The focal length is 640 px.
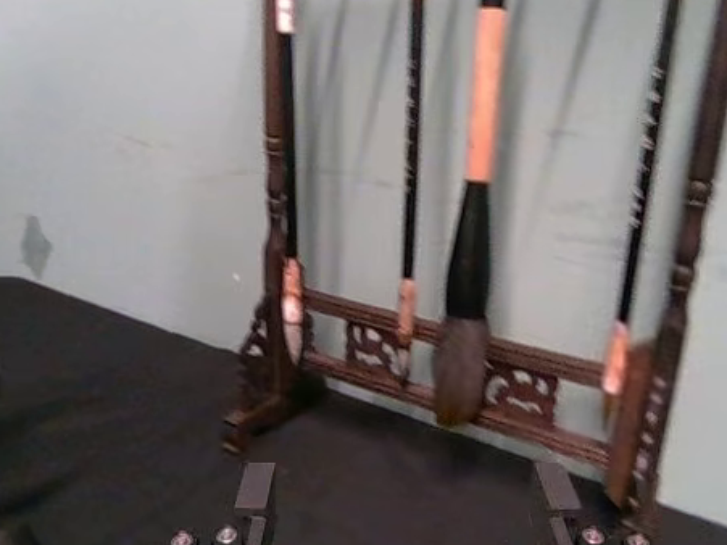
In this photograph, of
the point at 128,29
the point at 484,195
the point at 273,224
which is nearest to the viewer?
the point at 484,195

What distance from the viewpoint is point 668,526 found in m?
0.360

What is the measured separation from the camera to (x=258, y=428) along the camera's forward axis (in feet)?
1.460

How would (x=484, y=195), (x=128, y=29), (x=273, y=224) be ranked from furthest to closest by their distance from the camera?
(x=128, y=29)
(x=273, y=224)
(x=484, y=195)

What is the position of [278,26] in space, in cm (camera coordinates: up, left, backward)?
(13.8, 4.8, -35.9)

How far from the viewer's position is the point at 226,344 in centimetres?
58.5

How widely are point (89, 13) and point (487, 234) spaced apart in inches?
18.04

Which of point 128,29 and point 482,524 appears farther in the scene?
point 128,29

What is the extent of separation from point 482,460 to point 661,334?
16.8cm

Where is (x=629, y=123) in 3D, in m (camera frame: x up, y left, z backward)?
(0.080, -0.143, -0.338)

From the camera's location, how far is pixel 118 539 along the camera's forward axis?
353 mm

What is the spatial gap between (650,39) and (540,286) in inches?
5.92

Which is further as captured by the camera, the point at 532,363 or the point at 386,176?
the point at 386,176

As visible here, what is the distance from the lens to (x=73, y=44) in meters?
0.608

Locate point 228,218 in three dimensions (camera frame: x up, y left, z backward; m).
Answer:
(0.046, 0.115, -0.545)

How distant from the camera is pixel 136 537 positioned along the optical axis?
0.354 m

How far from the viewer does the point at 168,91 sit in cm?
54.8

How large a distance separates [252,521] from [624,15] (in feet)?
1.010

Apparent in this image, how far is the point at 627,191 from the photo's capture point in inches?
13.70

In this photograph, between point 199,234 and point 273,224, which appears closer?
point 273,224

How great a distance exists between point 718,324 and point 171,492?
334 millimetres

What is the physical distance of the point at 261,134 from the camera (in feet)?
1.636
